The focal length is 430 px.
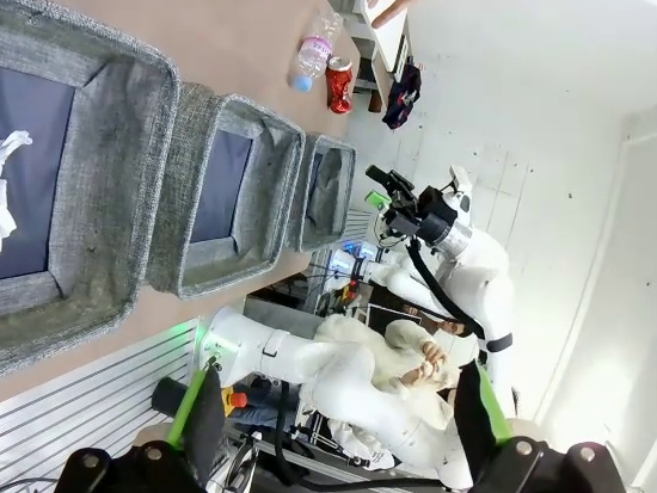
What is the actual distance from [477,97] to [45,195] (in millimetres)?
3786

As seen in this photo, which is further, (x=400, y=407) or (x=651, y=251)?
(x=651, y=251)

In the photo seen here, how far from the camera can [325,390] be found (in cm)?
86.3

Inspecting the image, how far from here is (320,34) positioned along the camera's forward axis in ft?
2.356

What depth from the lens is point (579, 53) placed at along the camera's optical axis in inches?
93.72

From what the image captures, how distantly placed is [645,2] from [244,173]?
86.36 inches

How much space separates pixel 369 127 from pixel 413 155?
0.479 meters

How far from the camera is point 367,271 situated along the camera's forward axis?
2182 mm

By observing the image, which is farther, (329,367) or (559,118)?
(559,118)

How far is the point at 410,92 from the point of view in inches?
104.38

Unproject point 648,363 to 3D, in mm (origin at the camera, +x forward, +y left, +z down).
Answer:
(2026, -1924, 674)

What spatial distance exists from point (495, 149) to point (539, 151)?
404 millimetres

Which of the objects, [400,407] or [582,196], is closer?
[400,407]

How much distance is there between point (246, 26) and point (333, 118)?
0.509m

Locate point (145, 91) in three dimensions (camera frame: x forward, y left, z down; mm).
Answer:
(315, 147, -127)

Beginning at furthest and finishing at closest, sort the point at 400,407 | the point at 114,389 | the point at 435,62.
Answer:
1. the point at 435,62
2. the point at 400,407
3. the point at 114,389

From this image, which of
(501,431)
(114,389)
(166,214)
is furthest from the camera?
(114,389)

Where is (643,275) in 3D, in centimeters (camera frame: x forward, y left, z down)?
(241.6, -216.1, 17.1)

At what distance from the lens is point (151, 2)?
1.156 feet

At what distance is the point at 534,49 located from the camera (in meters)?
2.627

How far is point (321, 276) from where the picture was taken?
210.9 centimetres

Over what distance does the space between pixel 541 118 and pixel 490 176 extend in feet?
2.350

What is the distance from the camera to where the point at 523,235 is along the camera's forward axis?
3.543m
